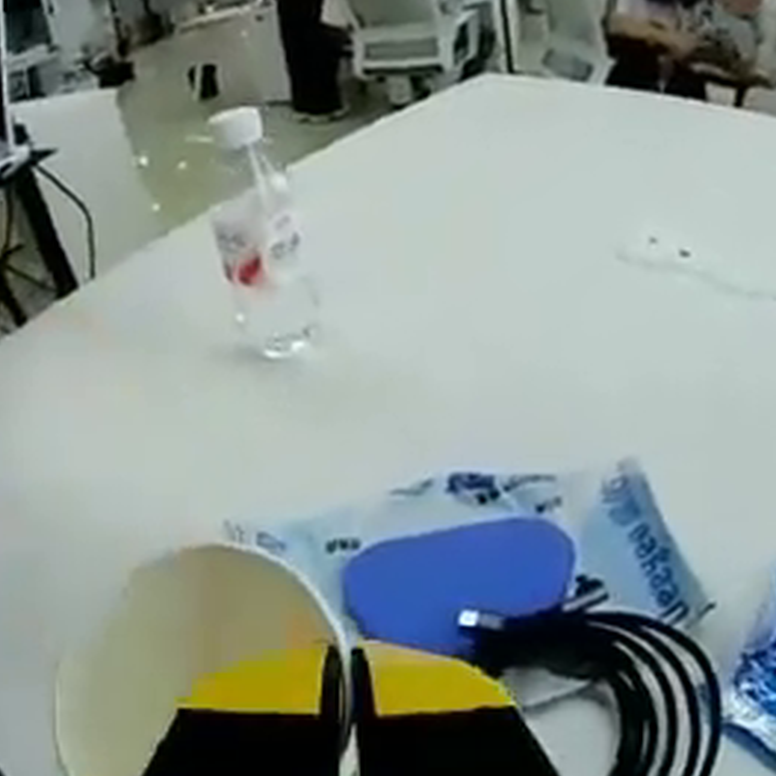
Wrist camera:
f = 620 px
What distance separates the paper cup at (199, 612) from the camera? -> Maybe 0.145m.
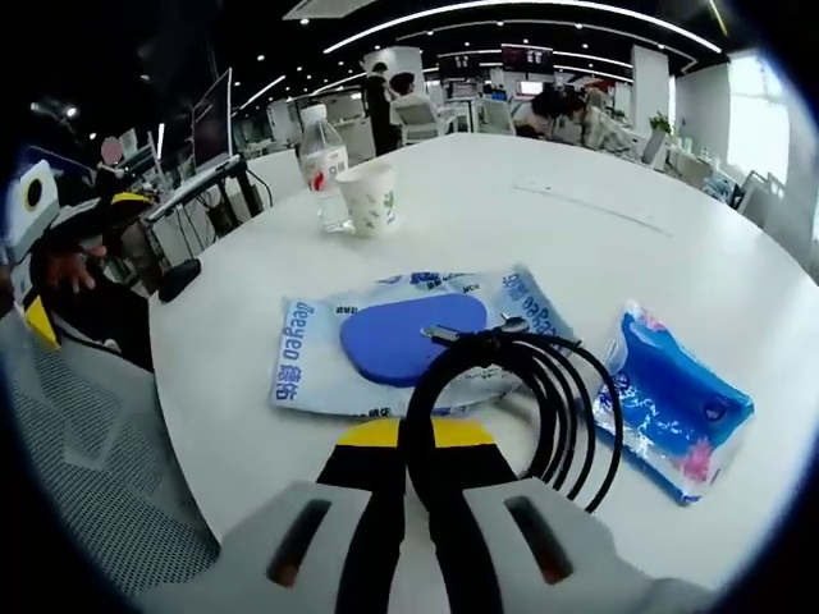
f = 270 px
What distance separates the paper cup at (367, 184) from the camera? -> Maybe 0.282m.
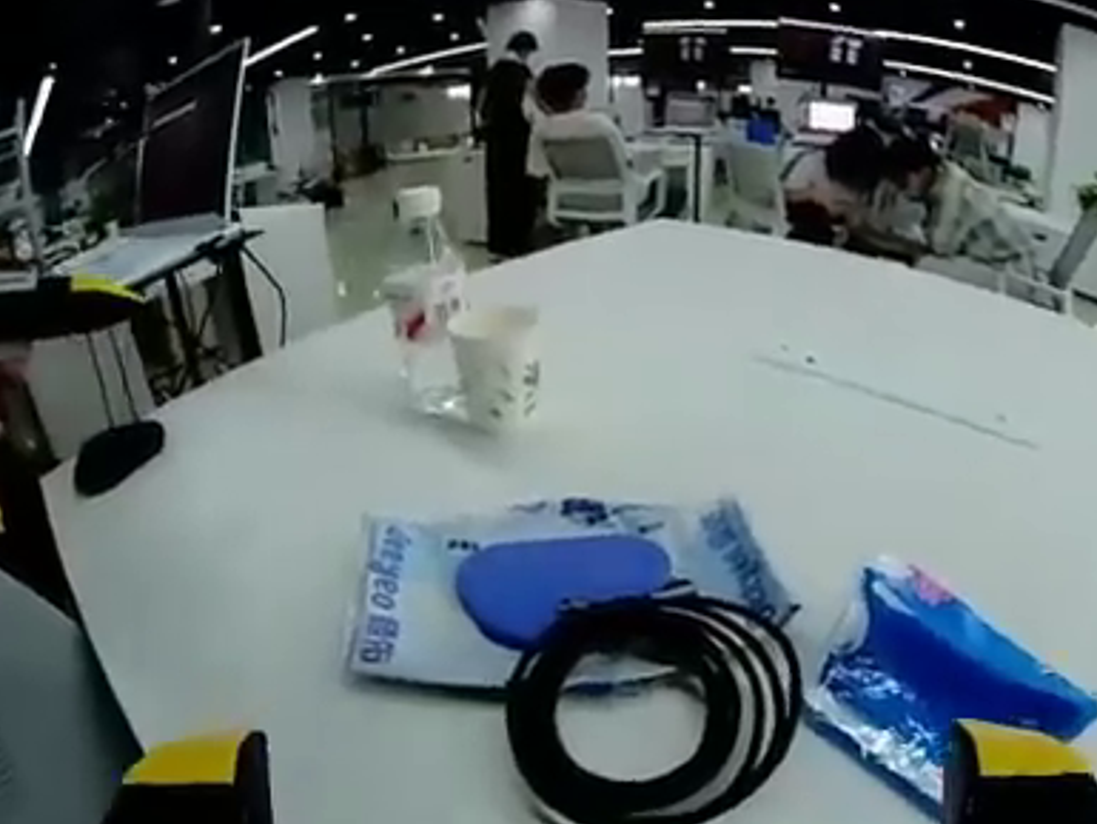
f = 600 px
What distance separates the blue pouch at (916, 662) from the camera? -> Maybe 0.231m.
